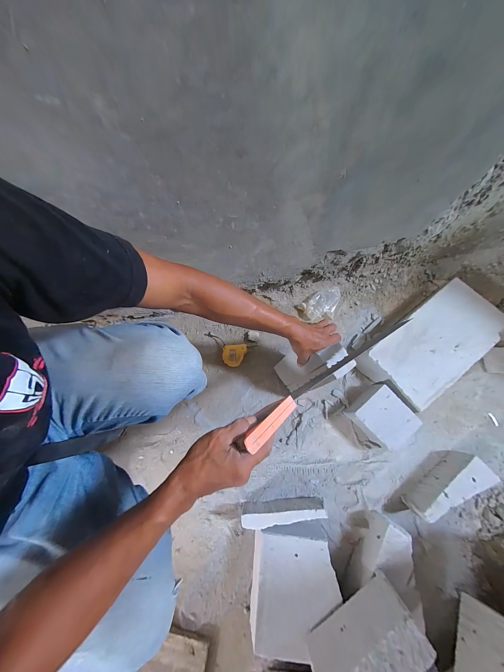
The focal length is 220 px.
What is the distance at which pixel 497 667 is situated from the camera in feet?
1.27

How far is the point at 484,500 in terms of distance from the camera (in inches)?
22.12

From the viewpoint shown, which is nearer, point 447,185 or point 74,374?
point 74,374

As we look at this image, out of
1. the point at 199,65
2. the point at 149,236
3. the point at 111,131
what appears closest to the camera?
the point at 199,65

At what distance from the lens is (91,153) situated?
0.27 metres

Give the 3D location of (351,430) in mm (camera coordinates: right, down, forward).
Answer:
(285, 272, 630)

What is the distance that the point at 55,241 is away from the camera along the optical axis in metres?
0.19

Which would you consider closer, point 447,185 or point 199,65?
point 199,65

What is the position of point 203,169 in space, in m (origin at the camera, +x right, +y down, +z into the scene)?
(-0.071, -0.243, 0.321)

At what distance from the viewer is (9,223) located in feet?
0.54

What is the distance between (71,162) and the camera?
0.903 feet

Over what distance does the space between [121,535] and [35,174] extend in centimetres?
44.4

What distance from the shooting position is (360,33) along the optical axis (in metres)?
0.22

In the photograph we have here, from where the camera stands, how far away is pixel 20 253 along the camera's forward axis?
175 millimetres

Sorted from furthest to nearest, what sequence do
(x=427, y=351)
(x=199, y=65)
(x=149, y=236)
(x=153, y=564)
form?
1. (x=427, y=351)
2. (x=149, y=236)
3. (x=153, y=564)
4. (x=199, y=65)

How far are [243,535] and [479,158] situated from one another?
3.062ft

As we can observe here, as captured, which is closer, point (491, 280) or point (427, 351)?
point (427, 351)

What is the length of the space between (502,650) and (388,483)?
271 millimetres

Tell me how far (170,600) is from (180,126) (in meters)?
0.61

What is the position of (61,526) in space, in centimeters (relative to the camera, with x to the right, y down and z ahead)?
(-28.0, 28.0, 32.2)

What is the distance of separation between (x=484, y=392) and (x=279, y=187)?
805 mm

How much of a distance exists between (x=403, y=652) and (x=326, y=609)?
138 millimetres

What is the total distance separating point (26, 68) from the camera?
0.21 metres
